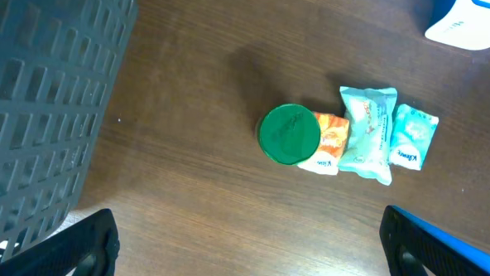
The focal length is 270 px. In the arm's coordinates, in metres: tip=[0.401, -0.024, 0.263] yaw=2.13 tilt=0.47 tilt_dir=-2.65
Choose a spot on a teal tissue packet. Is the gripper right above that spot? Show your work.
Teal tissue packet: pixel (416, 123)
Going straight down, the gripper lands at: (242, 154)
Error right in the picture ≈ 0.223 m
Error up in the picture ≈ 0.045 m
Picture right, in the arm's axes = (cos(yaw), sin(yaw)) = (cos(2.13), sin(2.13)) = (-0.531, 0.848)
Picture up, in the arm's axes = (-sin(yaw), cos(yaw)) = (-0.848, -0.531)
Move = error right * picture right + error up * picture up = 0.223 * (-0.531, 0.848) + 0.045 * (-0.848, -0.531) = (-0.157, 0.165) m
Goal = tip + move = (0.401, -0.024) + (-0.157, 0.165) = (0.244, 0.141) m
Length of the move = sqrt((-0.157)^2 + 0.165^2) = 0.228 m
Lined up (within 0.02 m)? 0.228 >= 0.02, so no
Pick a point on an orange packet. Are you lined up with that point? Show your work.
Orange packet: pixel (320, 164)
Going straight down, the gripper lands at: (242, 154)
Error right in the picture ≈ 0.098 m
Error up in the picture ≈ -0.009 m
Picture right, in the arm's axes = (cos(yaw), sin(yaw)) = (cos(2.13), sin(2.13)) = (-0.531, 0.848)
Picture up, in the arm's axes = (-sin(yaw), cos(yaw)) = (-0.848, -0.531)
Move = error right * picture right + error up * picture up = 0.098 * (-0.531, 0.848) + (-0.009) * (-0.848, -0.531) = (-0.044, 0.088) m
Goal = tip + move = (0.401, -0.024) + (-0.044, 0.088) = (0.357, 0.064) m
Length of the move = sqrt((-0.044)^2 + 0.088^2) = 0.098 m
Lined up (within 0.02 m)? 0.098 >= 0.02, so no
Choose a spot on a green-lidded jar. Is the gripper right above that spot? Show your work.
Green-lidded jar: pixel (287, 129)
Going straight down, the gripper lands at: (242, 154)
Error right in the picture ≈ 0.046 m
Error up in the picture ≈ 0.035 m
Picture right, in the arm's axes = (cos(yaw), sin(yaw)) = (cos(2.13), sin(2.13)) = (-0.531, 0.848)
Picture up, in the arm's axes = (-sin(yaw), cos(yaw)) = (-0.848, -0.531)
Move = error right * picture right + error up * picture up = 0.046 * (-0.531, 0.848) + 0.035 * (-0.848, -0.531) = (-0.054, 0.020) m
Goal = tip + move = (0.401, -0.024) + (-0.054, 0.020) = (0.347, -0.004) m
Length of the move = sqrt((-0.054)^2 + 0.020^2) = 0.058 m
Lined up (within 0.02 m)? 0.058 >= 0.02, so no
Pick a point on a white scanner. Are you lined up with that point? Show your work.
White scanner: pixel (473, 16)
Going straight down, the gripper lands at: (242, 154)
Error right in the picture ≈ 0.270 m
Error up in the picture ≈ 0.172 m
Picture right, in the arm's axes = (cos(yaw), sin(yaw)) = (cos(2.13), sin(2.13)) = (-0.531, 0.848)
Picture up, in the arm's axes = (-sin(yaw), cos(yaw)) = (-0.848, -0.531)
Move = error right * picture right + error up * picture up = 0.270 * (-0.531, 0.848) + 0.172 * (-0.848, -0.531) = (-0.289, 0.138) m
Goal = tip + move = (0.401, -0.024) + (-0.289, 0.138) = (0.112, 0.114) m
Length of the move = sqrt((-0.289)^2 + 0.138^2) = 0.320 m
Lined up (within 0.02 m)? 0.320 >= 0.02, so no
